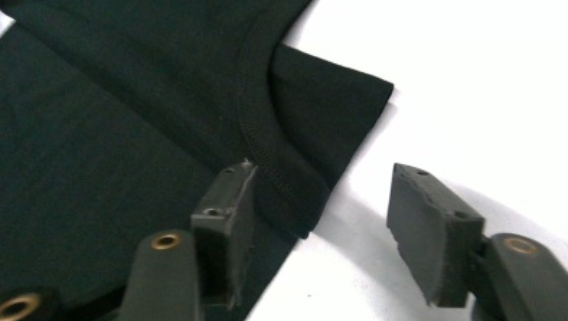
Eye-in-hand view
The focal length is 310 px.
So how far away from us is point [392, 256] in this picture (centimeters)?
Roughly 12.0 centimetres
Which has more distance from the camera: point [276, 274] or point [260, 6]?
Point [260, 6]
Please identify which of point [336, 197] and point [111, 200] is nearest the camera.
Point [336, 197]
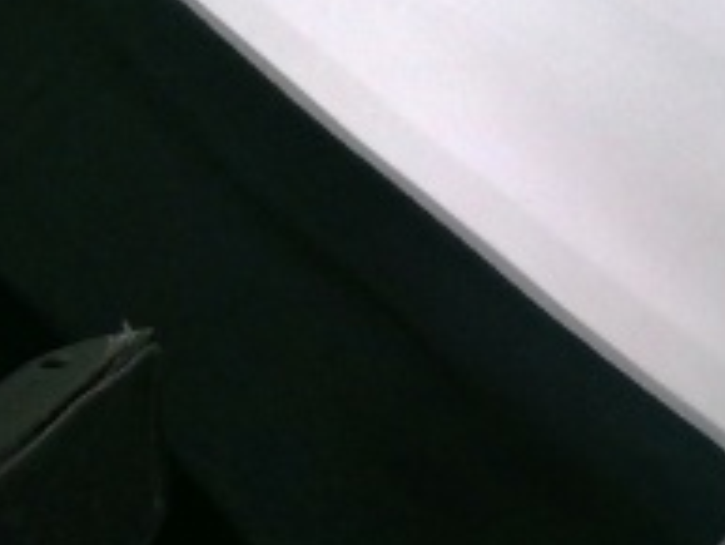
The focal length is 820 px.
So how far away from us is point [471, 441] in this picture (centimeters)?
Roughly 14.4 centimetres
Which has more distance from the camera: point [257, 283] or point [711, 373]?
Point [257, 283]
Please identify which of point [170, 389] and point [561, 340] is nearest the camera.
Point [561, 340]
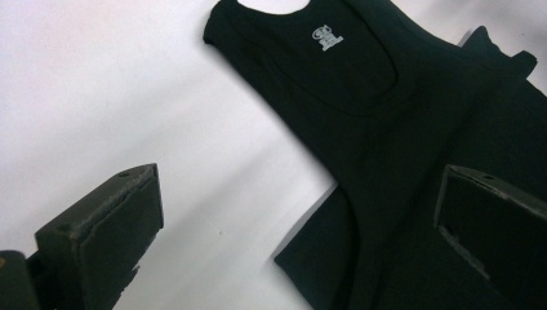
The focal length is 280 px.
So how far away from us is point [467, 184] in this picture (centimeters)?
Roughly 7.7 centimetres
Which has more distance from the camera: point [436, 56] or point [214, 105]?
Point [436, 56]
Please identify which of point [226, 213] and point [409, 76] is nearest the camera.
Point [226, 213]
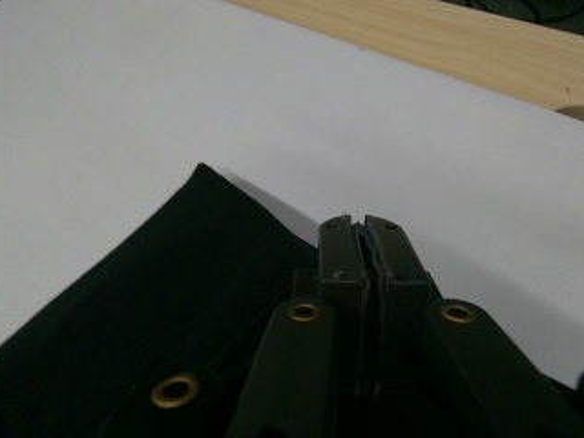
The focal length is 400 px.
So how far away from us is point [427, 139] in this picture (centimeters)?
Roughly 22.0 centimetres
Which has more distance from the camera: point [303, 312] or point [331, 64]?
Point [331, 64]
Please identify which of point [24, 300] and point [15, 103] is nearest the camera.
Point [24, 300]
